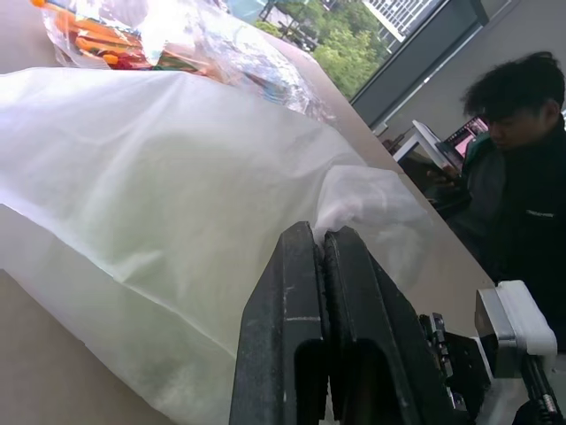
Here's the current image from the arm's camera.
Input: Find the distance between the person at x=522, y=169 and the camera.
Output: 90.5 centimeters
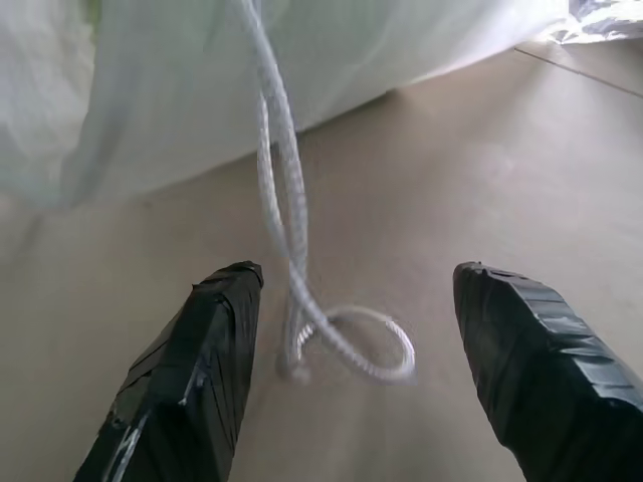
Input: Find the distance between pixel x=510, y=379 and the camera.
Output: 7.0 centimeters
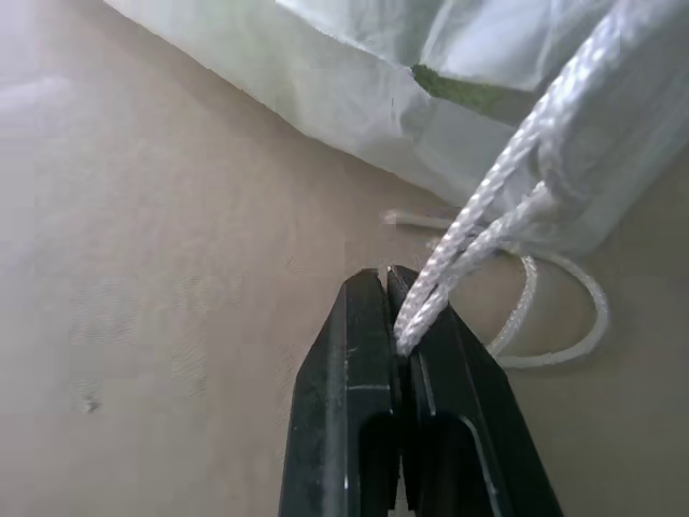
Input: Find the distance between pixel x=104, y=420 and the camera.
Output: 9.7 centimeters
